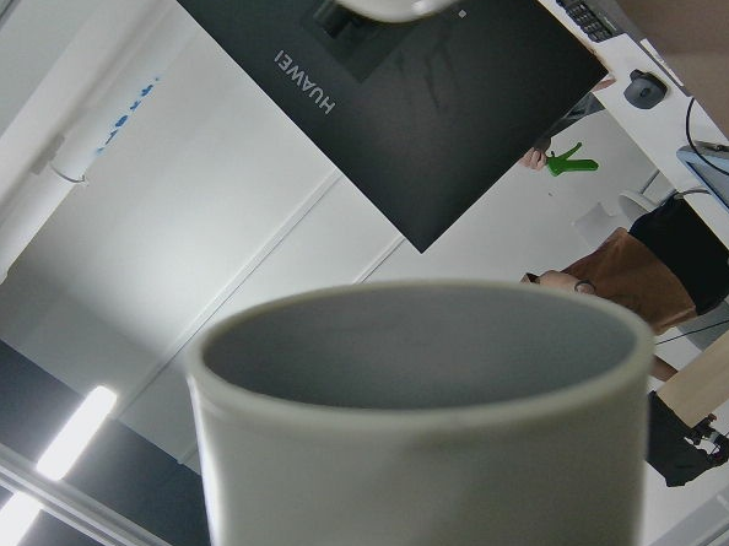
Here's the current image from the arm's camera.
measured depth of the point at (308, 211): 103.2 inches.
distance camera to the point at (551, 522): 3.3 inches.
the point at (436, 480) or the point at (187, 249) farther away: The point at (187, 249).
